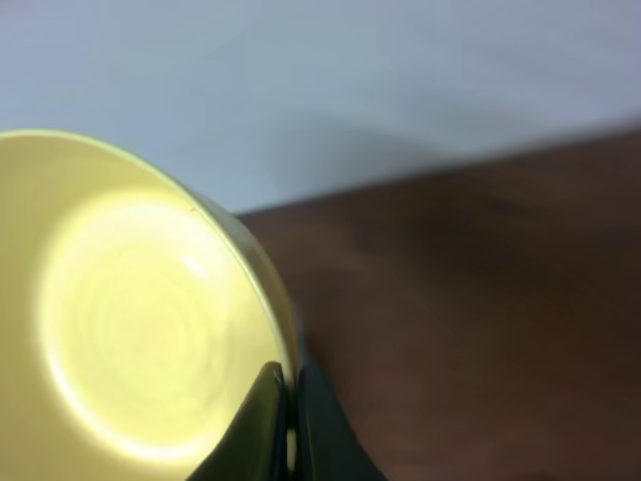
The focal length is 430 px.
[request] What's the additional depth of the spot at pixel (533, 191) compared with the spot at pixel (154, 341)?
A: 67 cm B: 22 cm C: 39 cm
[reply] C
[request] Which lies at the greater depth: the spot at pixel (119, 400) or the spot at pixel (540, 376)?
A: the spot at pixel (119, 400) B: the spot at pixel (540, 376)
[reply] B
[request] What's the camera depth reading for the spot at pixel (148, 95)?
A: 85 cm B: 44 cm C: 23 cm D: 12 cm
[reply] B
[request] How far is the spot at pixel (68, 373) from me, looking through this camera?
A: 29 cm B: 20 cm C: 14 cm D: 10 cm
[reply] C
